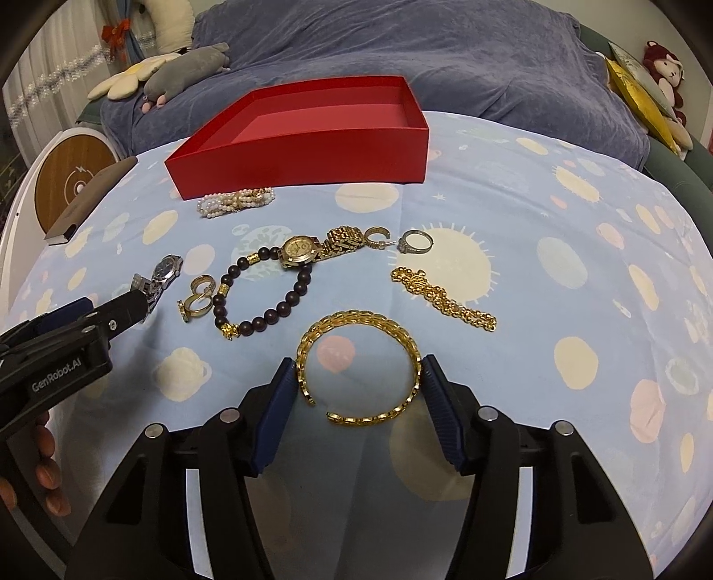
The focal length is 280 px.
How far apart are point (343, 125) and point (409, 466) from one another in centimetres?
34.8

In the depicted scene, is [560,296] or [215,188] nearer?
[560,296]

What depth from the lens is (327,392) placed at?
0.12 metres

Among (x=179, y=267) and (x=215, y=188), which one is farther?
(x=215, y=188)

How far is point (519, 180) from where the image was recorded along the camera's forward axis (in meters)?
0.22

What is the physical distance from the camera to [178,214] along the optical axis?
21.9 cm

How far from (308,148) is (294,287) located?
0.11 m

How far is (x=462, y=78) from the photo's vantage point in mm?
570

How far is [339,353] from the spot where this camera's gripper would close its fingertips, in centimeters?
1.1

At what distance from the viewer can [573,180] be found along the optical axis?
0.23 m

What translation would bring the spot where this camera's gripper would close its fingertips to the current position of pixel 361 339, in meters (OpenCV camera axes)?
(0.001, -0.012, 0.008)

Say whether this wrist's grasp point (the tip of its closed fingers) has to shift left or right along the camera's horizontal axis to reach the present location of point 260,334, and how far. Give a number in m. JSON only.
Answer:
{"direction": "left", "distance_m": 0.053}

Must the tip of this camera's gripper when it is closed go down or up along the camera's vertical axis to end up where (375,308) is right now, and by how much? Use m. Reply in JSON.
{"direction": "up", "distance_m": 0.026}

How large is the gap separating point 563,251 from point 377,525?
0.21 meters

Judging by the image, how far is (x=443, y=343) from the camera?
0.434 feet

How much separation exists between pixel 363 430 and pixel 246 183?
21.5cm

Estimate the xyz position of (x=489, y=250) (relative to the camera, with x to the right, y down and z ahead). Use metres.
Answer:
(0.089, -0.026, 0.167)

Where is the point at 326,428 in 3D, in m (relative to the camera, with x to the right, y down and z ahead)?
(-0.014, 0.062, 0.111)

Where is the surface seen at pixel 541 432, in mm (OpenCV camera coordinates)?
(60, 46, 65)

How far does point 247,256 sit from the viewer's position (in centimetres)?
17.6

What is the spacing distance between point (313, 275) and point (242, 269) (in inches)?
1.95

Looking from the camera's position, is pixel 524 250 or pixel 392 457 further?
pixel 524 250

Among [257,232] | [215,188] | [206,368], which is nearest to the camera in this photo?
[206,368]

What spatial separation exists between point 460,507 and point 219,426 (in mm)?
102

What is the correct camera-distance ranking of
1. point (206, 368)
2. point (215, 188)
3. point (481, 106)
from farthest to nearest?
1. point (481, 106)
2. point (215, 188)
3. point (206, 368)

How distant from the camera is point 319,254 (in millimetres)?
167

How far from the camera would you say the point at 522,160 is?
24.2 cm
